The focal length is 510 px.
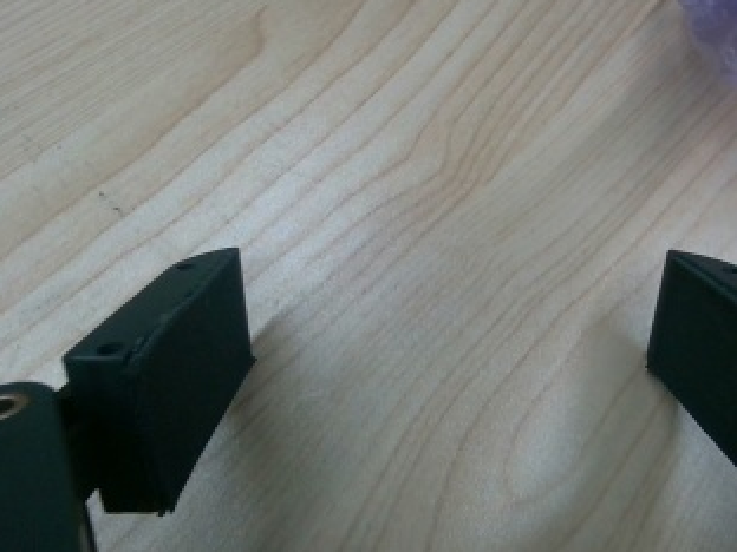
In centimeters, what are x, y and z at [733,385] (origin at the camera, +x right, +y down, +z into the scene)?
(5.2, 1.6, 6.8)

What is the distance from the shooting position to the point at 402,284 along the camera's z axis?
109 mm

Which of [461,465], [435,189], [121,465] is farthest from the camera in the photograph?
[435,189]

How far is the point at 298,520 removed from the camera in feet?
0.300

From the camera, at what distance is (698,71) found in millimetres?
129

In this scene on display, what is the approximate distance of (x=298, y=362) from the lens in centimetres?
10.4

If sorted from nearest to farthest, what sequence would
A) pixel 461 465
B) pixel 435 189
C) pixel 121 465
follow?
pixel 121 465
pixel 461 465
pixel 435 189

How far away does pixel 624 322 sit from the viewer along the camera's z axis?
10.2 centimetres

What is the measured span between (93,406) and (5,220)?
82 millimetres

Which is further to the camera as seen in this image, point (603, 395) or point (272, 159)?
point (272, 159)

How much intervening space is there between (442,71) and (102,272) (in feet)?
0.315

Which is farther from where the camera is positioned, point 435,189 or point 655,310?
point 435,189

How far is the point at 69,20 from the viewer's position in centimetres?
15.2

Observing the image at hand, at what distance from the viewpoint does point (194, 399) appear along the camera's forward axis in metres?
0.075

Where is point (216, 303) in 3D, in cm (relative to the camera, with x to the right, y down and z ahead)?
(-2.3, 0.4, 8.1)

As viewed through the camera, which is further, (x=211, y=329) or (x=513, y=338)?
(x=513, y=338)

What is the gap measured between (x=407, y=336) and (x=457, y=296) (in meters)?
0.014

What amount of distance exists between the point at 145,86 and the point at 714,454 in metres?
0.156

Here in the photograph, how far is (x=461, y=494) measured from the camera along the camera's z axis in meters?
0.090

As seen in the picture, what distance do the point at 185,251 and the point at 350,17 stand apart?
8.2 centimetres

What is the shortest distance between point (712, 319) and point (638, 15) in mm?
109

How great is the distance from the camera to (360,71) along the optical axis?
13.6 centimetres

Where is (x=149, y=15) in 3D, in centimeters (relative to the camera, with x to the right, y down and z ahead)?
(-6.2, -7.5, 15.1)
